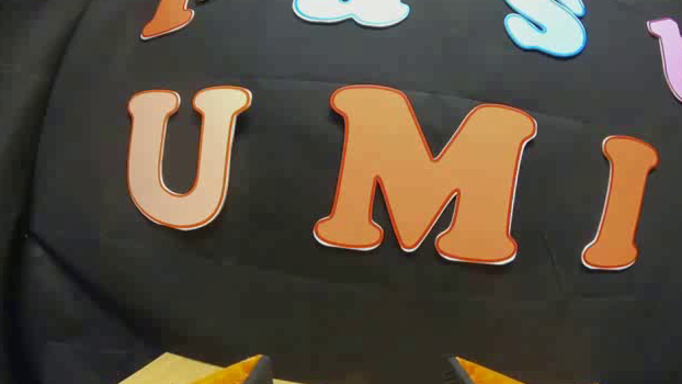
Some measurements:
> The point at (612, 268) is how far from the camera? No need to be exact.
approximately 57 cm
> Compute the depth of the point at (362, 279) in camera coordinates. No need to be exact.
approximately 65 cm
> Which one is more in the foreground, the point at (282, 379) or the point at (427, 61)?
the point at (427, 61)
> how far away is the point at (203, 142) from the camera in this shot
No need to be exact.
approximately 66 cm
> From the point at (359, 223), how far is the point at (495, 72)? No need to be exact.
approximately 42 cm
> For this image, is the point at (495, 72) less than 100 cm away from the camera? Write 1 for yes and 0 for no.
1
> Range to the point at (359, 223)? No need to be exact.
approximately 63 cm
